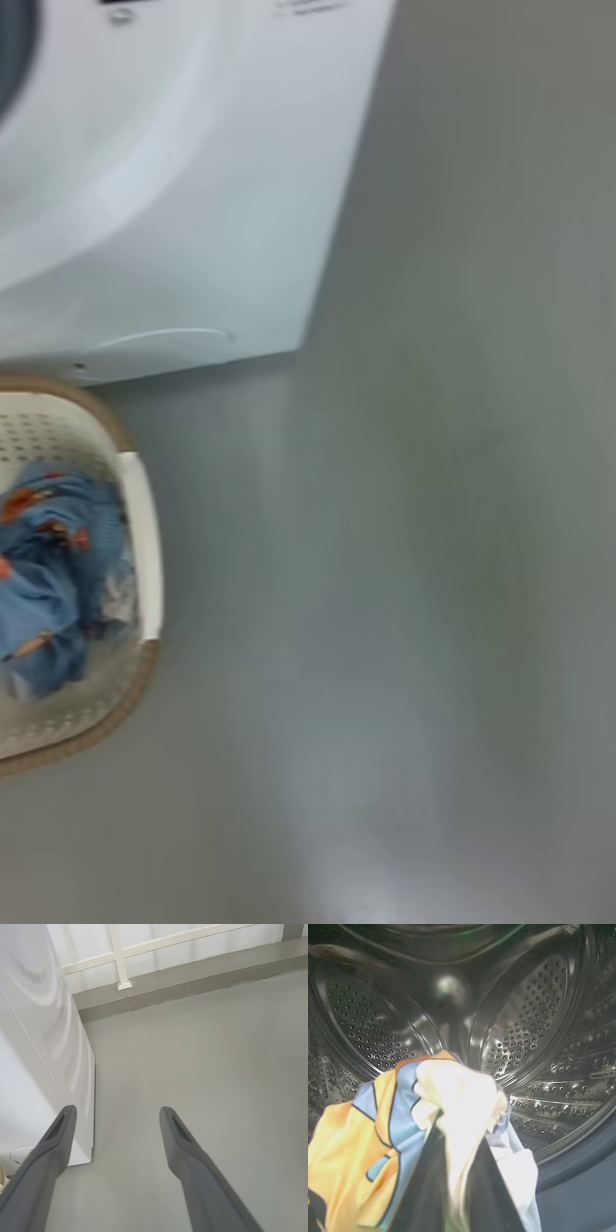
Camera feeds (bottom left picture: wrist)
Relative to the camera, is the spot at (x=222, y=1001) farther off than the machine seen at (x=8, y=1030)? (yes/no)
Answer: yes
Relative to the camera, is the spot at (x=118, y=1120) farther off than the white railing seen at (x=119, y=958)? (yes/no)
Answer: no
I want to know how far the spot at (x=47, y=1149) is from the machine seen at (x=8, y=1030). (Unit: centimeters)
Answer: 22.9 centimeters
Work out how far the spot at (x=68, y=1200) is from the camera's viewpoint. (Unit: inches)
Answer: 16.5 inches
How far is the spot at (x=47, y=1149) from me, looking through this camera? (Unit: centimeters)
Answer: 7.1 centimeters
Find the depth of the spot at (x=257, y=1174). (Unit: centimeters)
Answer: 43.1 centimeters
